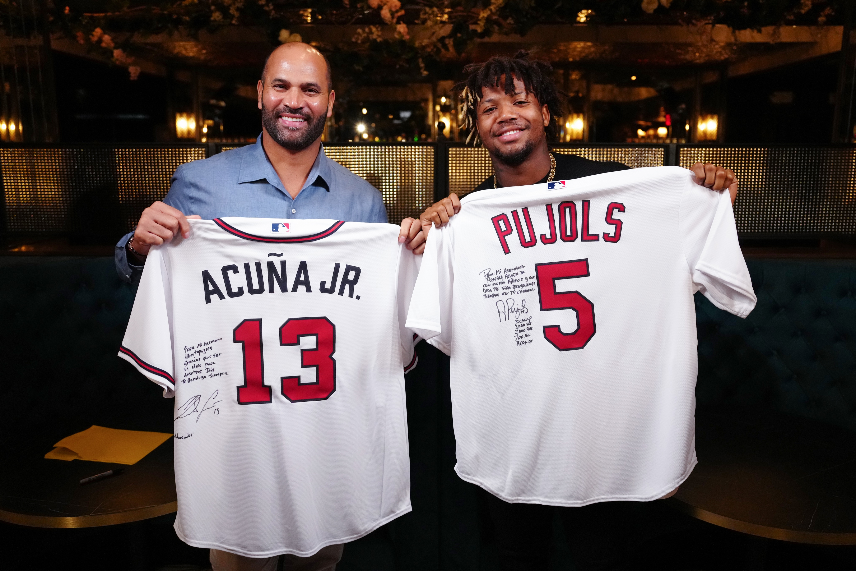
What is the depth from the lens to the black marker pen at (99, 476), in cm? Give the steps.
Edges: (79, 482), (124, 469)
True size across the view ≈ 12.9 cm
Size in pixels = √((124 − 79)² + (482 − 469)²) = 47 px
Focal length ≈ 590 px
Distance = focal length × true size / size in pixels = 590 × 12.9 / 47 = 161.9 cm
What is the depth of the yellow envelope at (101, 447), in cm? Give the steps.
Edges: (45, 458), (172, 434)
True size across the view ≈ 39.4 cm
Size in pixels = √((172 − 45)² + (458 − 434)²) = 129 px
Distance = focal length × true size / size in pixels = 590 × 39.4 / 129 = 180.2 cm
